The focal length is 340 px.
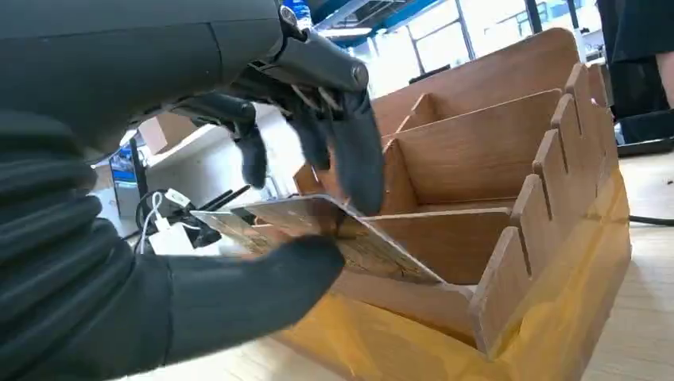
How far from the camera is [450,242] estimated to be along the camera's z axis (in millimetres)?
128

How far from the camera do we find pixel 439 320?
107mm

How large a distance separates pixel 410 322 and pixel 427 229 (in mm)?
35

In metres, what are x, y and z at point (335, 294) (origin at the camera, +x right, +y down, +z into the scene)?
(-0.003, 0.045, 0.148)

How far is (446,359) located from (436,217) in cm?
4.8

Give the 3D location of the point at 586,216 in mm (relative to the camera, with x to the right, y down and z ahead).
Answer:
(101, 10, 139)

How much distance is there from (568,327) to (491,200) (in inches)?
2.94

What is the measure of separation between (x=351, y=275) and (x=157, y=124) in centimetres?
103.2

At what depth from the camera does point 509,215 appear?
0.107 metres

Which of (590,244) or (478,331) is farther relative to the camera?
(590,244)

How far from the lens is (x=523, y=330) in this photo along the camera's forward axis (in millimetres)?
102

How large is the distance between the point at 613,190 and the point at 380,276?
5.15 inches

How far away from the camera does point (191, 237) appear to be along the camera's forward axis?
1.636 feet

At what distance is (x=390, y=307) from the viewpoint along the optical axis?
124 mm

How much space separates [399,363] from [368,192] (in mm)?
71

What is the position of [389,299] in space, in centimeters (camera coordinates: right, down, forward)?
(1.7, 3.8, 12.2)

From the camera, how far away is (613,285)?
6.36 inches

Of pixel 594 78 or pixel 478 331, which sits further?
pixel 594 78

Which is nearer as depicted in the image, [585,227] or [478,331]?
[478,331]

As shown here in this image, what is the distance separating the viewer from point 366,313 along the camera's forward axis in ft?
0.444

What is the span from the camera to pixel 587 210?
140 millimetres
